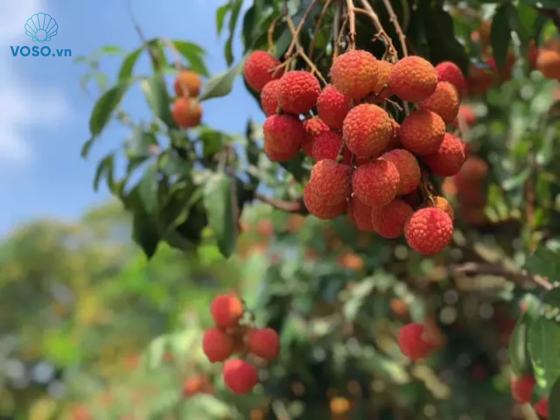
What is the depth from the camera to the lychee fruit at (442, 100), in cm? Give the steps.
Edge pixels: (425, 99), (454, 119)
Physical size across the line of sight ~ 3.1 cm
Apparent size = sqrt((454 - 425)**2 + (119 - 99)**2) = 35 px
Focal length ~ 630 px
Distance from the camera = focal length * physical size / apparent size = 630 * 3.1 / 35 = 55.8 cm
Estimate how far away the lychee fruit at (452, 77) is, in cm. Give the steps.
Edge pixels: (435, 66), (465, 89)
Physical size across the line of sight ~ 3.9 cm
Apparent size = sqrt((465 - 435)**2 + (89 - 66)**2) = 38 px
Distance from the camera = focal length * physical size / apparent size = 630 * 3.9 / 38 = 64.7 cm
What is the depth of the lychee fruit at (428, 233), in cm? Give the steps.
Edge pixels: (404, 230), (453, 230)
Physical size across the line of sight ~ 3.9 cm
Apparent size = 453 - 404 = 49 px
Distance from the camera = focal length * physical size / apparent size = 630 * 3.9 / 49 = 50.1 cm
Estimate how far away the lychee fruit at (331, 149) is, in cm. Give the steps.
Edge pixels: (311, 153), (350, 153)
Physical size across the line of sight ~ 3.4 cm
Apparent size = 350 - 311 = 39 px
Distance from the camera = focal length * physical size / apparent size = 630 * 3.4 / 39 = 54.9 cm
